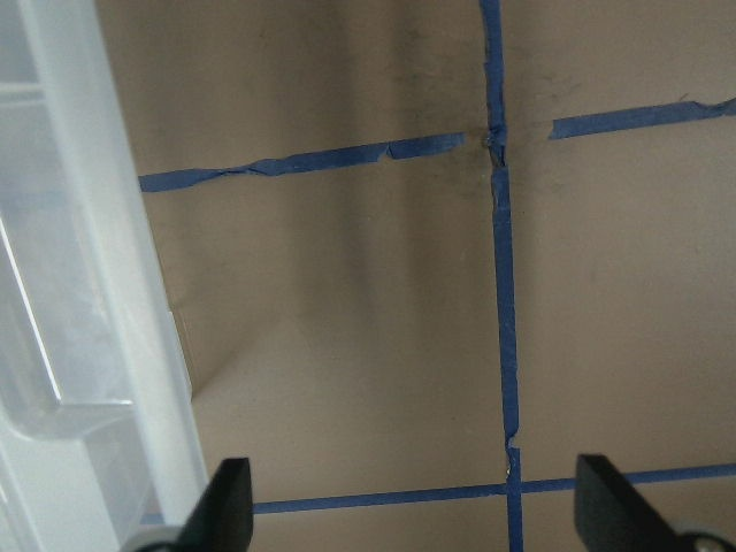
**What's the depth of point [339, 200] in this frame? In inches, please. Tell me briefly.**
From where the picture was taken, point [339, 200] is about 11.8 in away.

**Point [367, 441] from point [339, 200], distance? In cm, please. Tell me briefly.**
The distance of point [367, 441] from point [339, 200] is about 16.5 cm.

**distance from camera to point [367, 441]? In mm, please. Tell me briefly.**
Point [367, 441] has a depth from the camera of 357 mm.

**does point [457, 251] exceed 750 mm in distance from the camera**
no

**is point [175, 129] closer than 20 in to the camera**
yes

